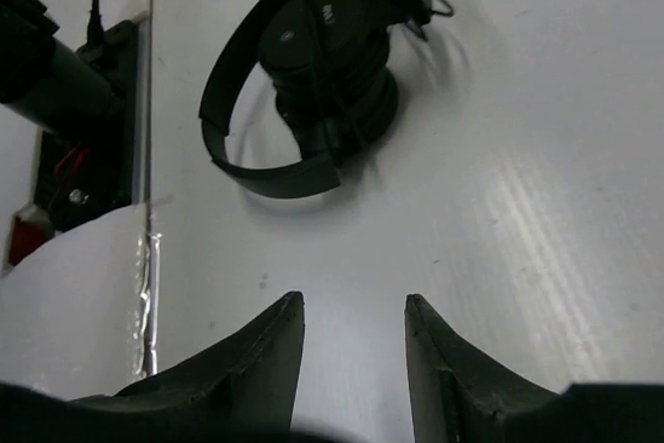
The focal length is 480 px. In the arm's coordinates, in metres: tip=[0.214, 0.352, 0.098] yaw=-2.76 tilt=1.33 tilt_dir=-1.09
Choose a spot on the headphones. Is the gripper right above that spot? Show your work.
Headphones: at (316, 34)
Spot straight below the gripper: (426, 355)
Error right in the image ≈ -0.028 m
Error up in the image ≈ 0.144 m
Image right, in the arm's axes = (cos(yaw), sin(yaw)) = (cos(-2.76), sin(-2.76)) = (-0.928, -0.372)
Image up, in the arm's axes = (-sin(yaw), cos(yaw)) = (0.372, -0.928)
Move = error right · image right + error up · image up = -0.028 · (-0.928, -0.372) + 0.144 · (0.372, -0.928) = (0.080, -0.123) m
Target = tip + move = (0.214, 0.352) + (0.080, -0.123) = (0.294, 0.229) m
Distance to move = √(0.080² + (-0.123)²) = 0.147 m
Lined up (within 0.02 m)? 0.147 ≥ 0.02, so no
